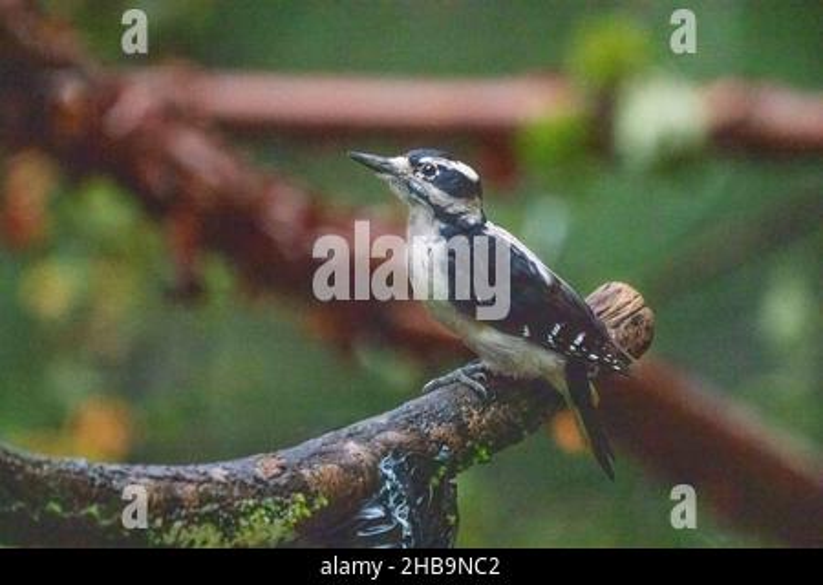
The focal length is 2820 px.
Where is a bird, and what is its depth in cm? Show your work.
Position in the image: (533, 291)
Edge pixels: (364, 152), (613, 478)
Apparent size = √((613 - 364)² + (478 - 152)²) = 410 px
Real size ≈ 18.8 cm
Depth = focal length × real size / apparent size = 2820 × 18.8 / 410 = 129.3 cm
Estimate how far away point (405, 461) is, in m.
1.29
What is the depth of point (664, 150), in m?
1.69
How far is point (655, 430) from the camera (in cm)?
158.1
